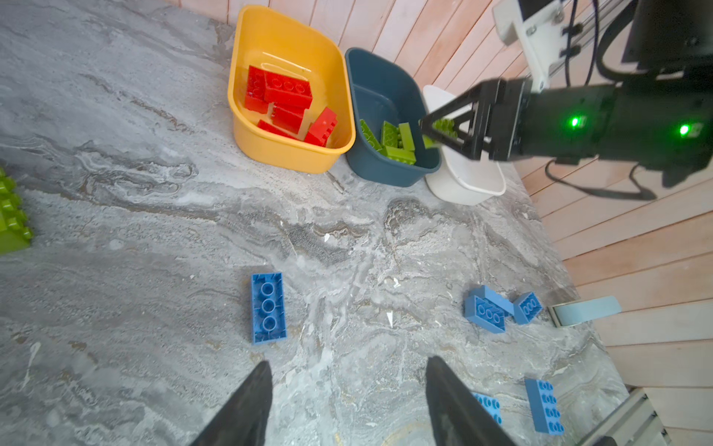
If this picture were rotated 90 degrees counterclockwise, which of the light blue lego @ column 494, row 403 or the blue brick @ column 268, row 298 would be further left? Format: JSON
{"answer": "the blue brick"}
Once the picture is rotated 180 degrees, which would have the smaller top-origin y pixel value, the light blue lego @ column 494, row 403 or the blue brick @ column 268, row 298? Format: JSON
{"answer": "the light blue lego"}
If a reach ended at the light blue lego @ column 494, row 403 instead of the blue brick @ column 268, row 298, which way must the arm go to fix it, left or right? Format: JSON
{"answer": "left"}
Suppose a bug flipped the camera feed horizontally. Would the light blue lego @ column 494, row 403 then show up to the left or right of the blue brick @ column 268, row 298? Format: JSON
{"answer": "left"}
